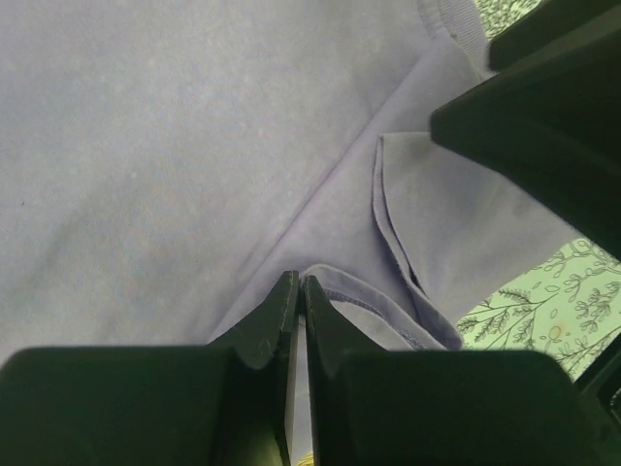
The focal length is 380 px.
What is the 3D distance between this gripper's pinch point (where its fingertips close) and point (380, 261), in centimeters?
4.7

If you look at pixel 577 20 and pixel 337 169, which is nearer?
pixel 577 20

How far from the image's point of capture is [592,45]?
7.2cm

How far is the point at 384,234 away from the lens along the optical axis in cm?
17.2

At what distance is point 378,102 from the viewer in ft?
0.565

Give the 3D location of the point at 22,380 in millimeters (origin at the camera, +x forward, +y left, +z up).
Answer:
(32, 24, -12)

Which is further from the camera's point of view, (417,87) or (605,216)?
(417,87)

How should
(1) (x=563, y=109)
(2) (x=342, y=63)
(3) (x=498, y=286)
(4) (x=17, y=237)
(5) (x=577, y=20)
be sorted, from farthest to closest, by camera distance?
(3) (x=498, y=286) > (2) (x=342, y=63) > (4) (x=17, y=237) > (5) (x=577, y=20) > (1) (x=563, y=109)

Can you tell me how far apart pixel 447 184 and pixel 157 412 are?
6.61 inches

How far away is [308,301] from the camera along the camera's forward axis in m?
0.111

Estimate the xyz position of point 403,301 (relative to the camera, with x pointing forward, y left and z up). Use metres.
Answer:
(0.182, -0.048, -0.031)

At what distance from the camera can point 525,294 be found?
0.735 feet

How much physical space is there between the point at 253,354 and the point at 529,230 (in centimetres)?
18.4

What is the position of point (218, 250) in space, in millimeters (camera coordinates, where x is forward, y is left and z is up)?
(165, 36, -6)

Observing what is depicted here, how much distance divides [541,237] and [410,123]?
10.2cm

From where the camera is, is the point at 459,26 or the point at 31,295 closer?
the point at 31,295

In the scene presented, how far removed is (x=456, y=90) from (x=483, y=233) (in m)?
0.071

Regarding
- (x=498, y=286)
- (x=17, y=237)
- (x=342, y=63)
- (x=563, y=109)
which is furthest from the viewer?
(x=498, y=286)

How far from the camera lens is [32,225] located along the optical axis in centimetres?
14.3

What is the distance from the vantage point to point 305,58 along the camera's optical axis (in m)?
0.160

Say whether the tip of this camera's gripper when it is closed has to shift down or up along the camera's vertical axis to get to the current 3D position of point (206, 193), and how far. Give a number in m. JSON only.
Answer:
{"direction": "up", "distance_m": 0.036}

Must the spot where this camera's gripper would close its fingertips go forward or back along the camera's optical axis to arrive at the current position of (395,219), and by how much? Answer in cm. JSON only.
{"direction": "forward", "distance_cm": 2.2}

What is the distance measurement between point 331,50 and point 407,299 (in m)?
0.117

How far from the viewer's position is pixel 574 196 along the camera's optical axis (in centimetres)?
10.3

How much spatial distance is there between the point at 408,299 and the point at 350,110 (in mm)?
92

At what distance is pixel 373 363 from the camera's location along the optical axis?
3.3 cm

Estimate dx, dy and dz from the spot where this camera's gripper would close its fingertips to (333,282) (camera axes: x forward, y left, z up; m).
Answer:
(0.019, -0.015, -0.002)
